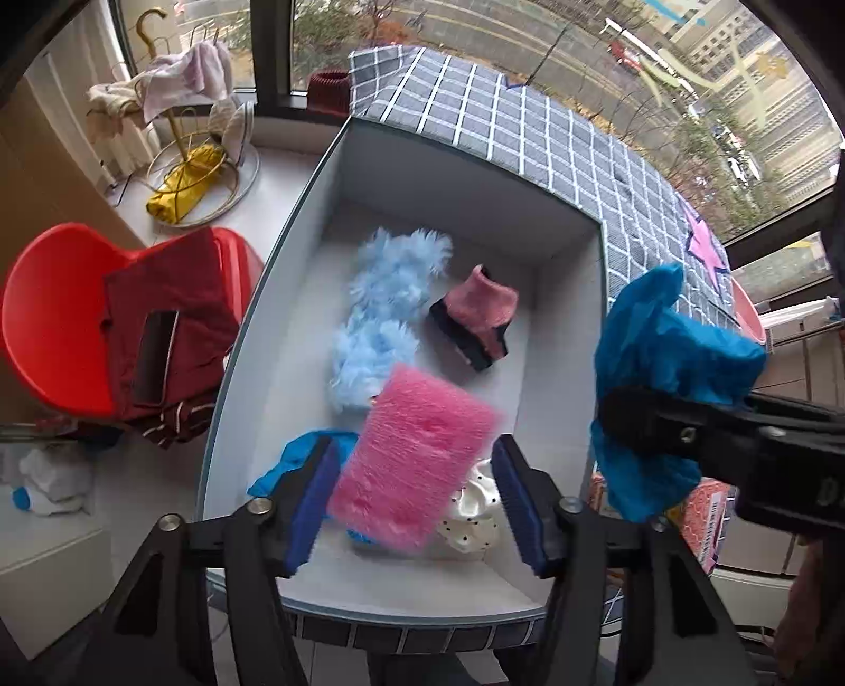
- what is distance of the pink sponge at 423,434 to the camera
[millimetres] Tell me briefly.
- The camera is separated from the pink sponge at 423,434 by 102 mm.
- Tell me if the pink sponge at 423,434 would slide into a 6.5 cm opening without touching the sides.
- Yes.
